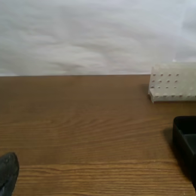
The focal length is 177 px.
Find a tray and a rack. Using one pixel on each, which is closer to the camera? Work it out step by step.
Tray: pixel (183, 144), depth ≈ 30.8 cm
Rack: pixel (185, 81), depth ≈ 45.7 cm
Depths: 30.8 < 45.7
Closer to the camera: tray
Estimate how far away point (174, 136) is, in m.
0.34
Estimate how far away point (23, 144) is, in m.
0.35
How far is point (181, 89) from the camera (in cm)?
46.9
